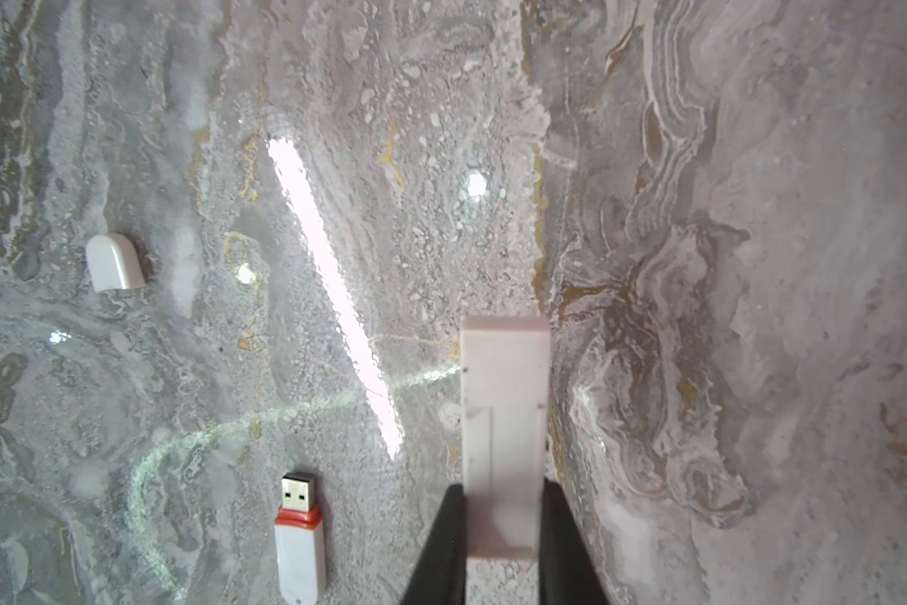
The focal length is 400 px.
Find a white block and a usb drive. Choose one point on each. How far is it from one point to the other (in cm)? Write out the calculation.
White block: at (504, 342), depth ≈ 9.3 cm
Usb drive: at (297, 516), depth ≈ 16.0 cm
Offset in the image plane ≈ 11.0 cm
Depth offset = 16.0 - 9.3 = 6.7 cm
Straight-line distance = √(offset in the image plane² + depth offset²) = √(11.0² + 6.7²) = 12.9 cm
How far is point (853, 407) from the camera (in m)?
0.13
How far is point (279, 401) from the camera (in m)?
0.16
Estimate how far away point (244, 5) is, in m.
0.13
